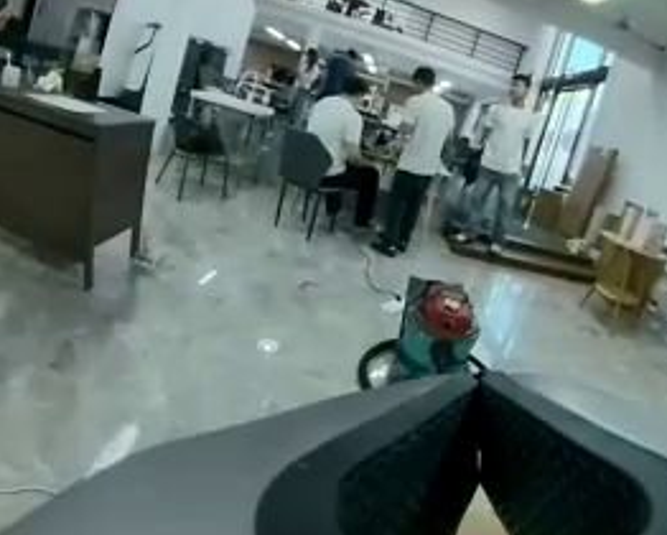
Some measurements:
So is the point at [207, 268] further from the camera than 3.5 metres, would you say? Yes or no? No.
Could you work out the distance between the point at [304, 284] and the point at [372, 337]? 0.60 metres.
What's the distance to the point at [589, 317] from the camera position? 2.72 metres.
